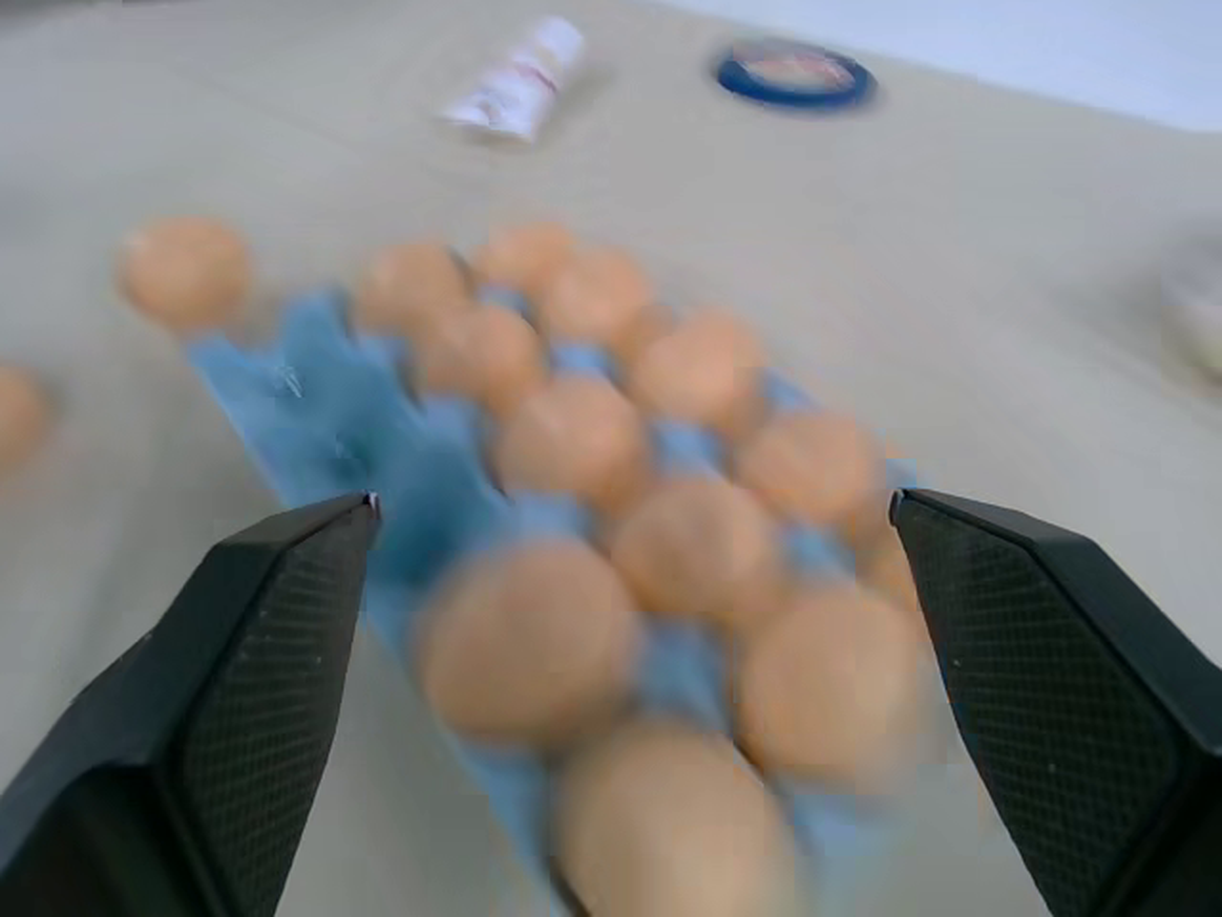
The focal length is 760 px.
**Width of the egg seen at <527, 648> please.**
4.9 centimetres

